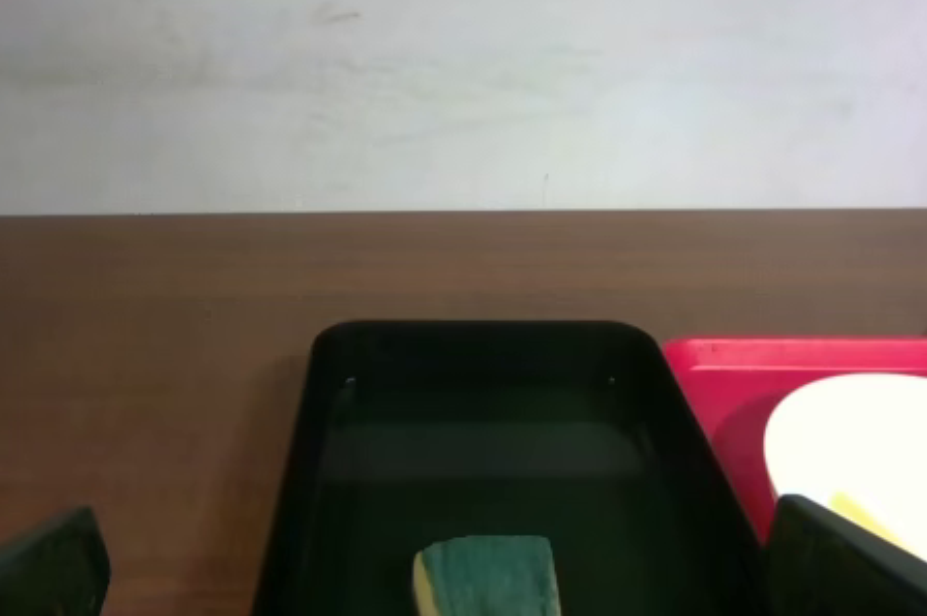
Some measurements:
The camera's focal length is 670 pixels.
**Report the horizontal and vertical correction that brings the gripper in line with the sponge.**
Right 1.6 cm and down 13.1 cm.

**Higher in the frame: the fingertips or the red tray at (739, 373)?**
The red tray at (739, 373).

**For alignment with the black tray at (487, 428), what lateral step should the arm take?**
Right 2.5 cm.

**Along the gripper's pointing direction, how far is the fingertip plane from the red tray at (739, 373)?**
28.0 cm.

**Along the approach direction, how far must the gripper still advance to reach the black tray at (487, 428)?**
22.6 cm.

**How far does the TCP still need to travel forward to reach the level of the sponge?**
10.8 cm.

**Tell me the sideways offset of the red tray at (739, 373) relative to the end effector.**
Right 18.4 cm.

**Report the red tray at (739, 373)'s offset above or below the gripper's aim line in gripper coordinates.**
Down 15.0 cm.

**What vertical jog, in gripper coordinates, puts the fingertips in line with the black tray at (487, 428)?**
Down 15.2 cm.

